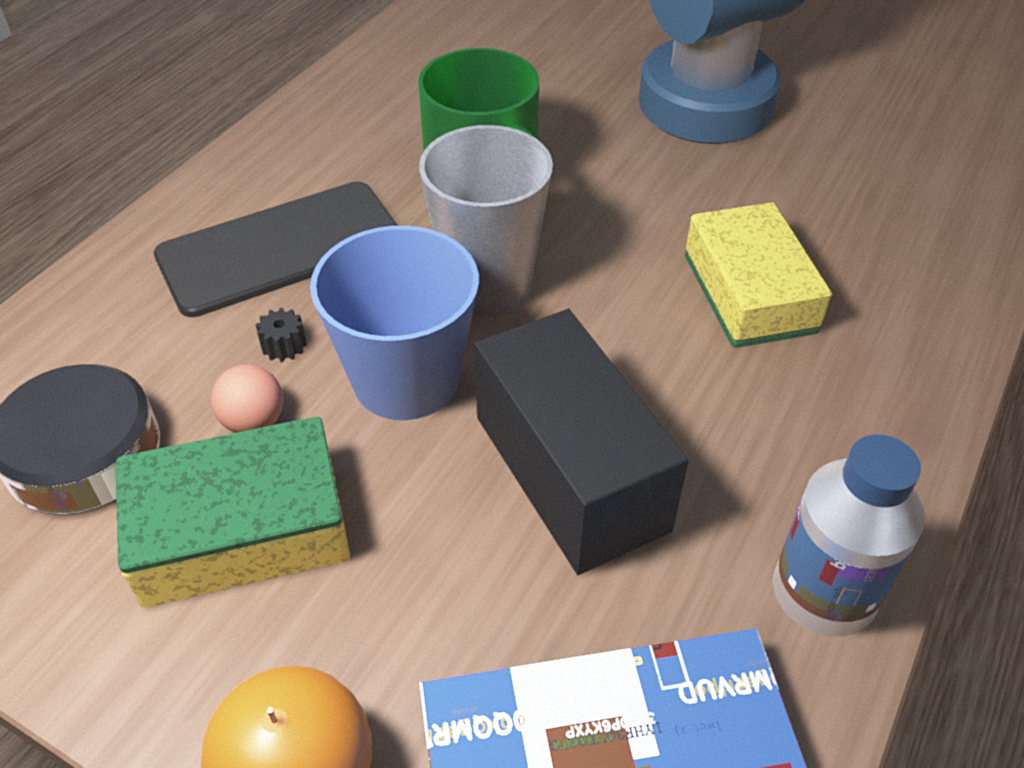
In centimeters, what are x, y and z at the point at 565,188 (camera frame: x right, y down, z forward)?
(3.9, -14.2, 73.3)

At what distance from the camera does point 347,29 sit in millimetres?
2077

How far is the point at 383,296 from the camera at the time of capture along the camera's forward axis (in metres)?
0.60

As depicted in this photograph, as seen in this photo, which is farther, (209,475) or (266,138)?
(266,138)

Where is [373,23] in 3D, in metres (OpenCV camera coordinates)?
(-0.121, -0.316, 0.885)

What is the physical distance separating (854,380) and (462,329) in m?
0.24

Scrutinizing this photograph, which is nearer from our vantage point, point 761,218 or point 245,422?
point 245,422

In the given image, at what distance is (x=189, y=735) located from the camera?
46.5cm

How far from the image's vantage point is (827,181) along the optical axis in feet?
2.43

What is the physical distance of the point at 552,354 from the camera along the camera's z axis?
21.07 inches

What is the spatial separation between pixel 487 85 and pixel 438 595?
0.37 metres

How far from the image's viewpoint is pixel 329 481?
1.677 ft

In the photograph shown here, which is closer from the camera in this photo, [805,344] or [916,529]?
[916,529]

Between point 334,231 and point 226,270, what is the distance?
7.7cm

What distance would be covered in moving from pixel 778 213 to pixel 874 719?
0.33m

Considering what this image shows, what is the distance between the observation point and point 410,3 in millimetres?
908

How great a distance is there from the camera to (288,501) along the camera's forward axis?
503mm
